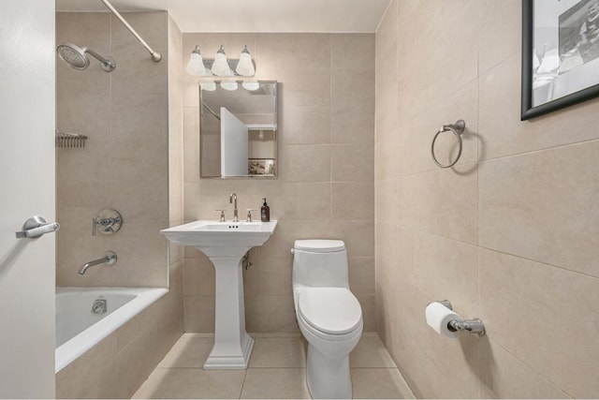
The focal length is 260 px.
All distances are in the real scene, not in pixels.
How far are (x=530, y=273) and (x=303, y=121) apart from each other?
167cm

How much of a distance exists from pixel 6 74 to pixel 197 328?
1.90 metres

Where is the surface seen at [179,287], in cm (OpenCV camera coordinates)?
(-91, 66, 200)

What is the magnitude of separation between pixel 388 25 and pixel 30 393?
2.39 metres

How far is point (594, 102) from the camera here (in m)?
0.56

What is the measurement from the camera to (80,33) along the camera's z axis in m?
1.81

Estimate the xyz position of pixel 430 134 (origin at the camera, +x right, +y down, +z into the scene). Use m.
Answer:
(0.61, -0.31, 1.23)

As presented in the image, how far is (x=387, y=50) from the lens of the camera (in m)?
1.80

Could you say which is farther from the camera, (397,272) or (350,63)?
(350,63)

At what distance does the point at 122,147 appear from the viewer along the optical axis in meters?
1.83

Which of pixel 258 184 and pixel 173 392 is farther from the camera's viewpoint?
pixel 258 184

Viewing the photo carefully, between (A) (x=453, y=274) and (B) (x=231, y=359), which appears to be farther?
(B) (x=231, y=359)

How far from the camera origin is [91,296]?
5.67 feet

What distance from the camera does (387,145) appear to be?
178 cm

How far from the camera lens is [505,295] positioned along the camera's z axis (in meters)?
0.80

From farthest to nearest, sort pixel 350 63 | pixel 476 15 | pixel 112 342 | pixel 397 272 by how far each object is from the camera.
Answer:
pixel 350 63 → pixel 397 272 → pixel 112 342 → pixel 476 15

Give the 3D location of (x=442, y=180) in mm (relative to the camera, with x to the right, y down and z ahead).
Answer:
(612, -84, 1136)

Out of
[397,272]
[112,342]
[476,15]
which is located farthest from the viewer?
[397,272]

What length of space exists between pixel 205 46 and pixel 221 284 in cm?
178

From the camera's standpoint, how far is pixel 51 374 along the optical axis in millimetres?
821

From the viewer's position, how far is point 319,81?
2037mm

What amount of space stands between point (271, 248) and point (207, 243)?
1.91 feet

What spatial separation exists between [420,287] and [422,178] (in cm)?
54
